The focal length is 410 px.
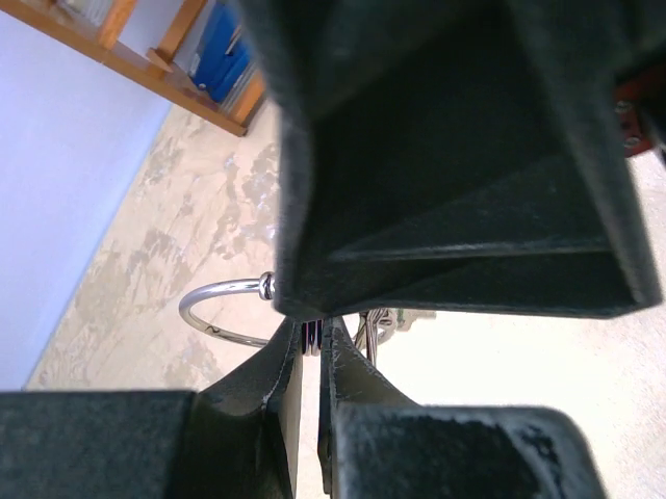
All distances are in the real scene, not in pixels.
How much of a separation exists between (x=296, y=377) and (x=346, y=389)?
13mm

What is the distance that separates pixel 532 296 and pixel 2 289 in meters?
0.652

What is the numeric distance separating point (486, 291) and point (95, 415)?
6.7 centimetres

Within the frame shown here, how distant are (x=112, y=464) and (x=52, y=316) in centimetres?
68.6

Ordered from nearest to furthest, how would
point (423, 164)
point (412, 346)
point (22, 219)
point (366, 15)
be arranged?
point (366, 15) < point (423, 164) < point (412, 346) < point (22, 219)

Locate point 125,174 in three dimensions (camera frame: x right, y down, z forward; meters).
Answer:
(-0.287, -0.106, 0.542)

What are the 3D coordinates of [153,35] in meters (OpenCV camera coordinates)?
(-0.220, -0.259, 0.478)

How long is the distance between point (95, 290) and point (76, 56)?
0.281 m

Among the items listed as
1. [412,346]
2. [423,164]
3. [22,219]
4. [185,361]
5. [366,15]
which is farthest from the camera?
[22,219]

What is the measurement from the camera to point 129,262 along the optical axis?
0.497 meters

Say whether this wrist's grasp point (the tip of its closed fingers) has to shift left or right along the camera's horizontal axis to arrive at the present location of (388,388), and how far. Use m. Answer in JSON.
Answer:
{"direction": "right", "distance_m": 0.018}

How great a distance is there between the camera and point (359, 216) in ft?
0.223

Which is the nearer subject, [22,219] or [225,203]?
[225,203]

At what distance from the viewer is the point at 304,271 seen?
0.272ft

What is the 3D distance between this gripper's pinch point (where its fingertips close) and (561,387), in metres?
0.192

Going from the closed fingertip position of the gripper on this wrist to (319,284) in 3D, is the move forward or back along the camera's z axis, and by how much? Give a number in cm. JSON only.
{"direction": "back", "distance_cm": 6.0}

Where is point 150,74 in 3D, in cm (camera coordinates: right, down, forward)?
(-14.9, -14.2, 31.9)

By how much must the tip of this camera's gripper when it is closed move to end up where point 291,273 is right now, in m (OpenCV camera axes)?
(-0.001, -0.021, -0.065)

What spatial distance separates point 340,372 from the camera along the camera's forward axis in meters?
0.089

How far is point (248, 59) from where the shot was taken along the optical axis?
1.397ft

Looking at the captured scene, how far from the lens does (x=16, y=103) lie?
0.425m

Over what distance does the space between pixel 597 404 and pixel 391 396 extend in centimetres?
23.1

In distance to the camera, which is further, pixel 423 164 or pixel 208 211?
pixel 208 211

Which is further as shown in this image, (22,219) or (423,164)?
(22,219)

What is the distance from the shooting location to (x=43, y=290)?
558mm

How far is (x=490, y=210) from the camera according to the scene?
6.1 centimetres

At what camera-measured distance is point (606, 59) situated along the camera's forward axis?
1.28 inches
